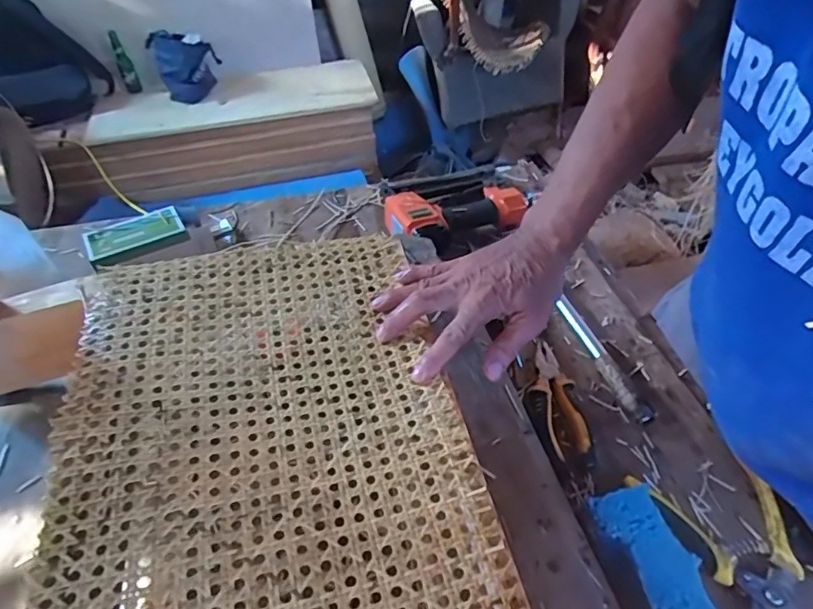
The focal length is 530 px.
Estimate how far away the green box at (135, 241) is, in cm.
68.2
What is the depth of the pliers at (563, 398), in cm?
56.5
